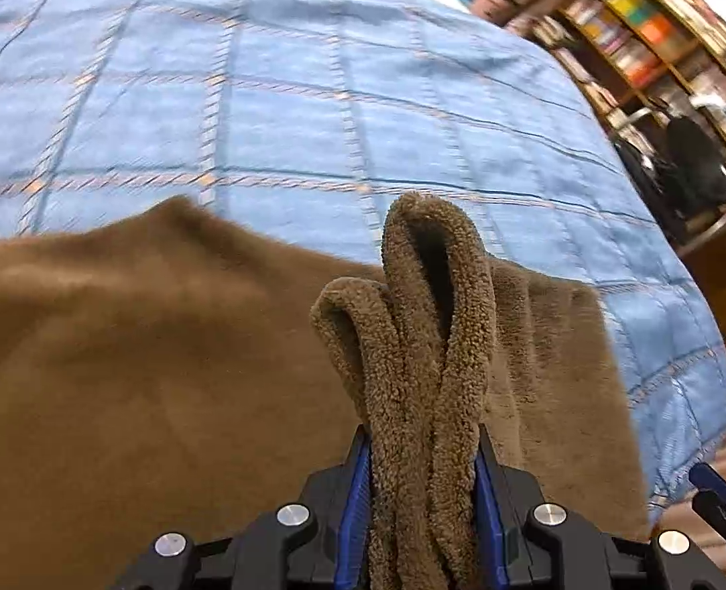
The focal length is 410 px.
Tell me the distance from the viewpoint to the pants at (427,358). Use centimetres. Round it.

11 centimetres.

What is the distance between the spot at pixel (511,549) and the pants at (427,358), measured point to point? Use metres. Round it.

0.06 metres.

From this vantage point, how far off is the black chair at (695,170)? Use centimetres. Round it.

124 centimetres.

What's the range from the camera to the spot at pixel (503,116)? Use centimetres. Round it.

53 centimetres.

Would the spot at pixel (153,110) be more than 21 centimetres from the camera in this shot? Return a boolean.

True

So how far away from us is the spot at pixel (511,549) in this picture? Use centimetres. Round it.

7 centimetres.

